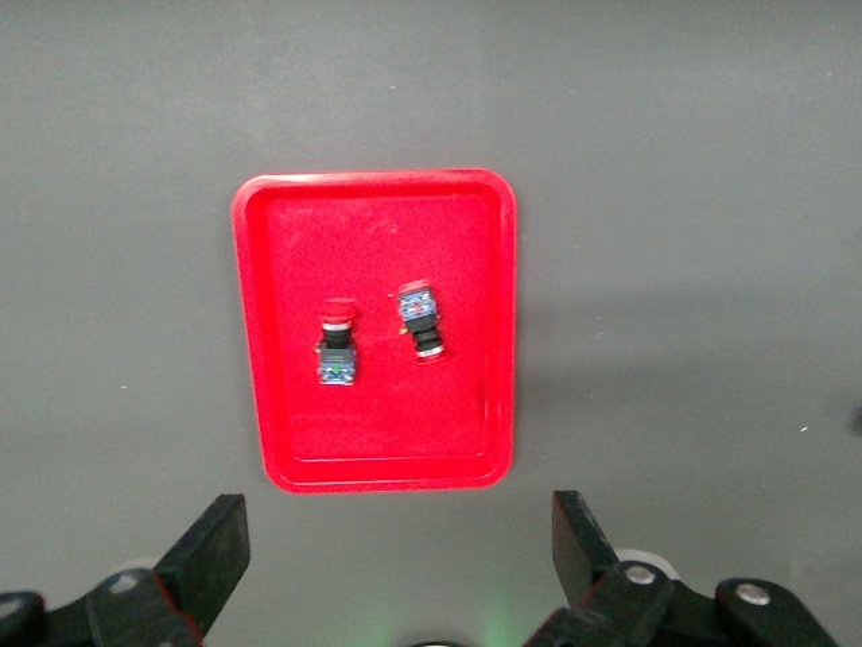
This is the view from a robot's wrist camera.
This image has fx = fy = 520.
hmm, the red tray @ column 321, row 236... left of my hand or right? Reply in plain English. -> Should be left.
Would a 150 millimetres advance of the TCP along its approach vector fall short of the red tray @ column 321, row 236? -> yes
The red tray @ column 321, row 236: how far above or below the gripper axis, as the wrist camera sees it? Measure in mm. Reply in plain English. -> Looks like 122 millimetres up.
